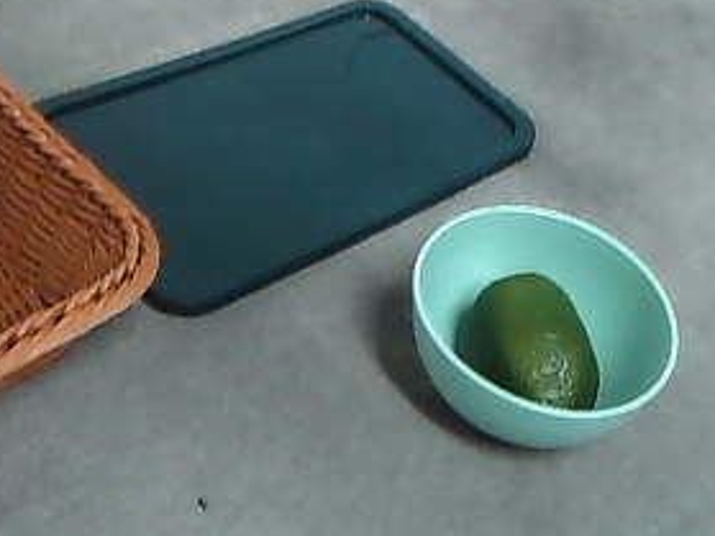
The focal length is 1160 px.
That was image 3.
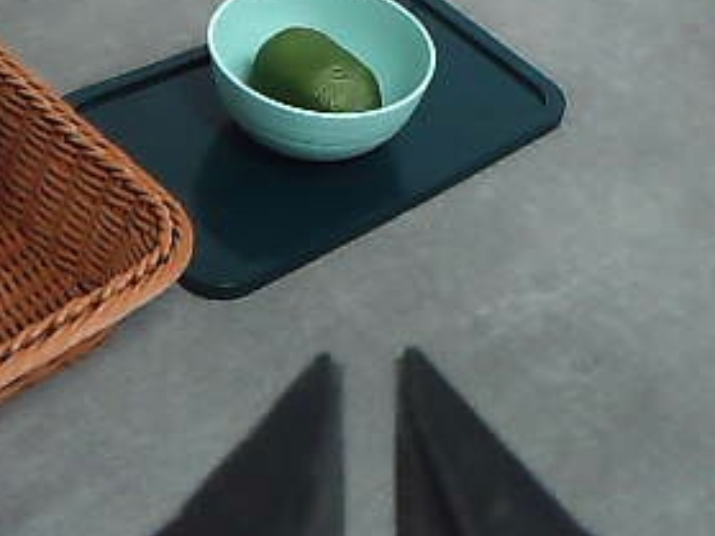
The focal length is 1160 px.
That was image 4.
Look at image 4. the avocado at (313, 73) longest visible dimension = 0.07 metres
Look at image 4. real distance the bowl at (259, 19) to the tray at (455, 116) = 0.13 metres
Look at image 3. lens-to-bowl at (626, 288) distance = 0.55 metres
